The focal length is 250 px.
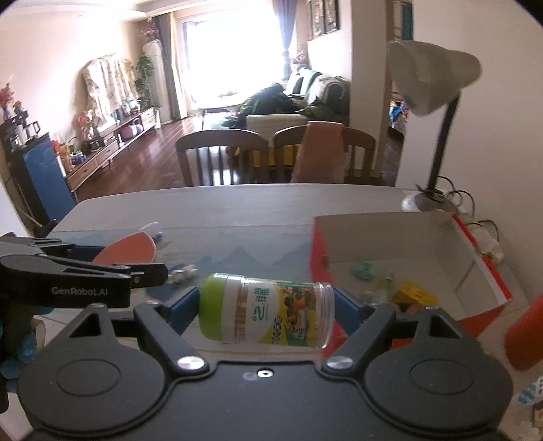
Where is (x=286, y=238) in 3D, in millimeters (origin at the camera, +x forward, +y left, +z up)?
(497, -40, -14)

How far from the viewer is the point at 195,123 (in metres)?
3.997

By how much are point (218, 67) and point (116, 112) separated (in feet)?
6.603

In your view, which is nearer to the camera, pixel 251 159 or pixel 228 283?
pixel 228 283

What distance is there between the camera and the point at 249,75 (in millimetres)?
3931

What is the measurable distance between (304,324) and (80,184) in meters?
2.934

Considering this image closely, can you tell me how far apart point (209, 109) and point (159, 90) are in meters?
1.639

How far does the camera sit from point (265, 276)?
16.82 inches

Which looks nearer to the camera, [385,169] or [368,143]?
[368,143]

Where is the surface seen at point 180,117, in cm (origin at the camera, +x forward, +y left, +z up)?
(427.1, 161.7, 215.0)

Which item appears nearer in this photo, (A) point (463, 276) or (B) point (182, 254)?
(A) point (463, 276)

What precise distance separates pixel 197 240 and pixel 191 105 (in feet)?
15.480

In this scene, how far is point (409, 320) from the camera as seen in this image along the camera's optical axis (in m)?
0.079

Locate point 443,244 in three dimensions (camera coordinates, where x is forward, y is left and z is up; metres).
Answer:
(0.393, -0.332, -0.024)

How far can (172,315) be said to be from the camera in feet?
0.322

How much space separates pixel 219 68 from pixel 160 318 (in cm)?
488.4

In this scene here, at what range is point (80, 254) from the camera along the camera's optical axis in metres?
0.200

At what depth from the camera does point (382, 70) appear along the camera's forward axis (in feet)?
4.997

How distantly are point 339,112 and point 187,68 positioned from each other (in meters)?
3.553

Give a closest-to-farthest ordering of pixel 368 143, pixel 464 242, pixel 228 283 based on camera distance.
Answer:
pixel 228 283, pixel 464 242, pixel 368 143

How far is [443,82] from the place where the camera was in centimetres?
25.0

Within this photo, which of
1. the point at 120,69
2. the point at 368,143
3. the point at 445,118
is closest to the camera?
the point at 445,118

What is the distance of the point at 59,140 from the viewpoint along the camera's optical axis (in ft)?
6.706
